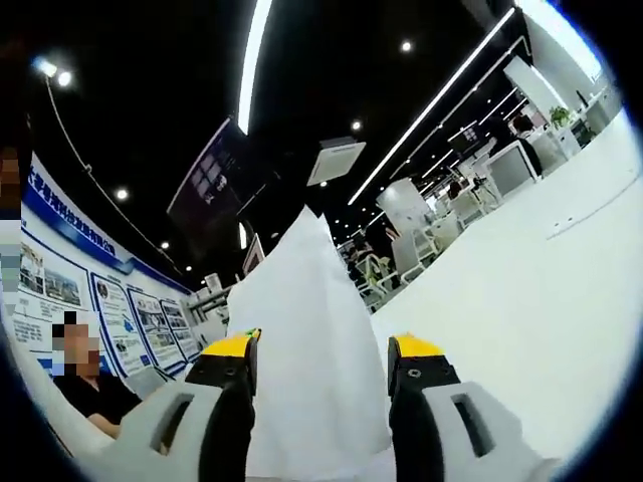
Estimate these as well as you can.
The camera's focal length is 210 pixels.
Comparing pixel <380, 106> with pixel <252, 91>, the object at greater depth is pixel <380, 106>.
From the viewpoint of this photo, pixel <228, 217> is 2.5 feet away.
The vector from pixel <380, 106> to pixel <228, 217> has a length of 11.5 feet.
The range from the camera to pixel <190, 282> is 15.8 feet.
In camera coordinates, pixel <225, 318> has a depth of 13.9 feet.
